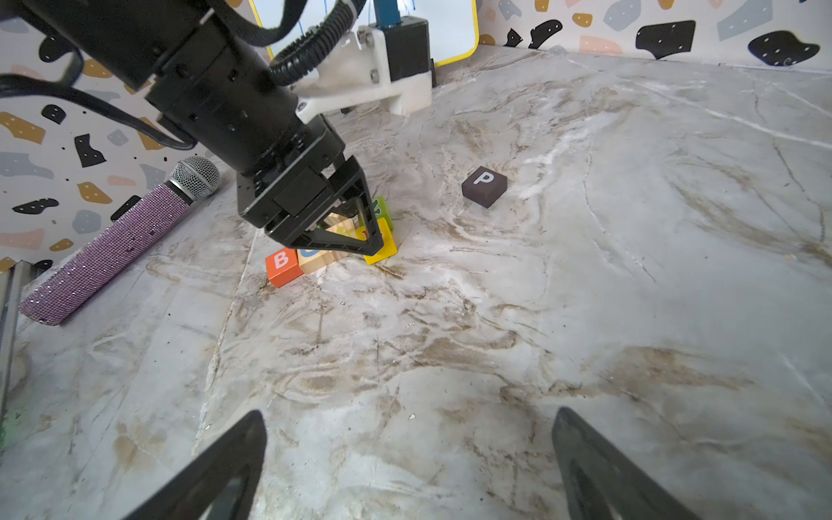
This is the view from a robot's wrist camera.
Operator: Counting items across the picture from one side, which side, left or right, should you count from for the block at (483,186) to be counted after the microphone at (160,210)?
Robot: Left
Operator: When the microphone at (160,210) is spotted before the block at (483,186) during a straight side-to-side glance across the photo, toward which side, left or right, is the glance moving?
Robot: Right
